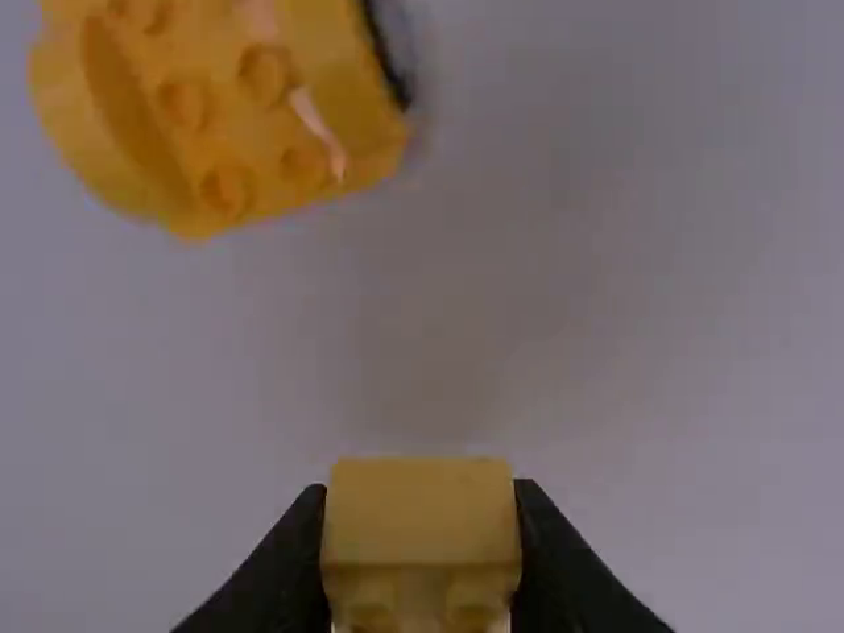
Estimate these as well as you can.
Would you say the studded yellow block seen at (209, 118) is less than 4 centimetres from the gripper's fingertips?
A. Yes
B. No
B. No
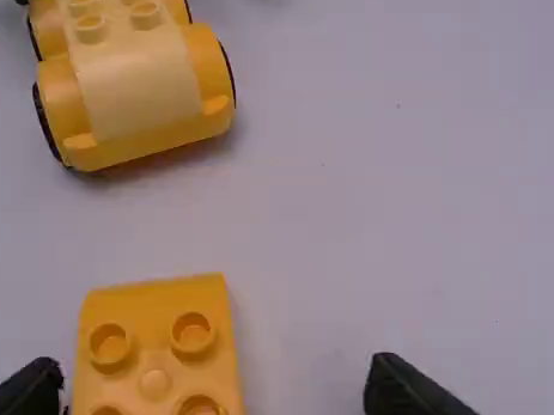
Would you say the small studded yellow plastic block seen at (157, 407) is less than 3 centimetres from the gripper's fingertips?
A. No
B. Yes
B. Yes
